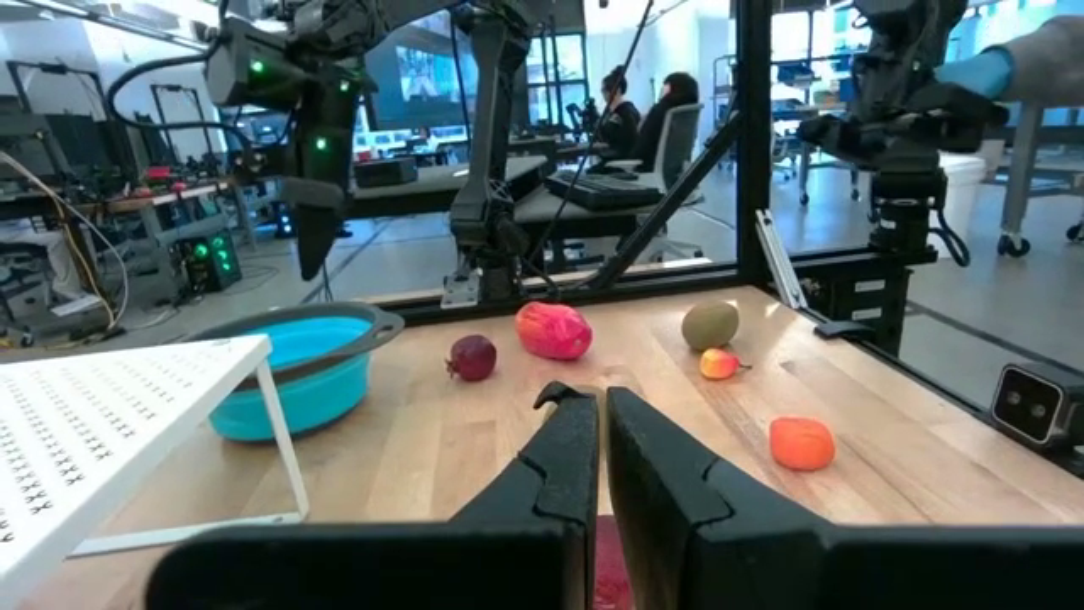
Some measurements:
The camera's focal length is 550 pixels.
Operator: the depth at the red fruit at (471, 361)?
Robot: The red fruit at (471, 361) sits about 561 millimeters away.
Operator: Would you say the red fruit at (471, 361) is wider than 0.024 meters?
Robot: yes
